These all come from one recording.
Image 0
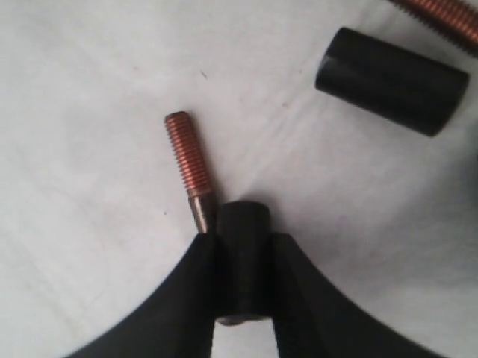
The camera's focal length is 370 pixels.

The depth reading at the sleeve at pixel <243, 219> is one hundred seven millimetres.
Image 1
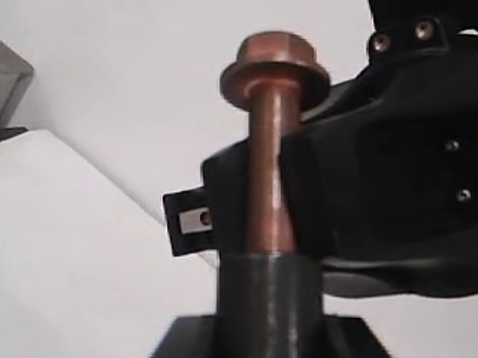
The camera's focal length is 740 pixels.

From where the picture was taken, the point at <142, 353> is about six hundred eighteen millimetres away.
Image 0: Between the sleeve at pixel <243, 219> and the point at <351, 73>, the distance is forty-nine millimetres.
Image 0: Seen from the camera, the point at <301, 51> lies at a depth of one hundred three millimetres.
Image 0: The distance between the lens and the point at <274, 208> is one hundred fifteen millimetres.
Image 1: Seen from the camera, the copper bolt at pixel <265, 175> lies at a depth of one hundred twenty-eight millimetres.
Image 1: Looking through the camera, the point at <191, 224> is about one hundred eighty-three millimetres away.
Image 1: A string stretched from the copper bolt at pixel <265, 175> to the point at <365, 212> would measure twenty-four millimetres.
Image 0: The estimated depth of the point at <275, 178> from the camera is one hundred thirteen millimetres.
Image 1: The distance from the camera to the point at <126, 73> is eight hundred millimetres.
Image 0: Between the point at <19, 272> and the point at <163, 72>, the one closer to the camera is the point at <163, 72>.
